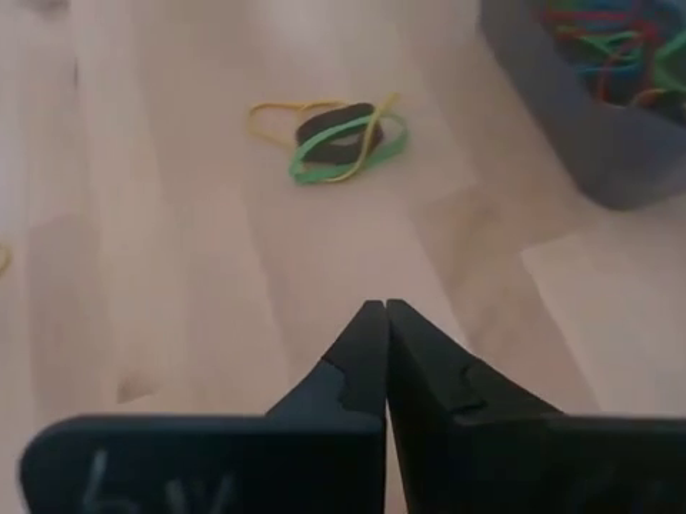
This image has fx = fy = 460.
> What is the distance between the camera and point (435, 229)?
27 cm.
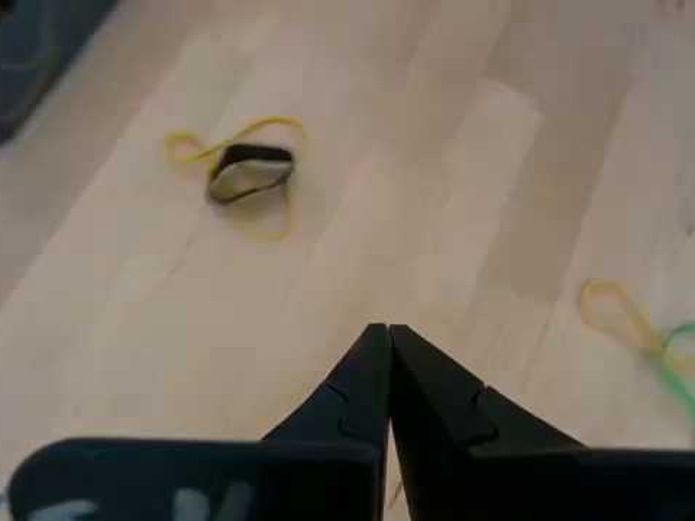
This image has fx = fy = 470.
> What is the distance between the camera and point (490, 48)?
33 cm.
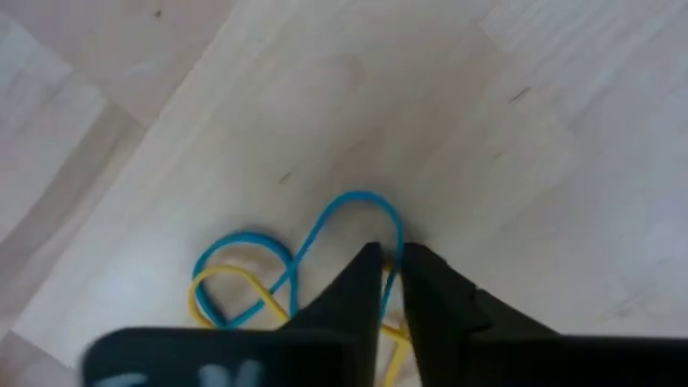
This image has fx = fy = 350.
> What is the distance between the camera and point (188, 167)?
10 cm.
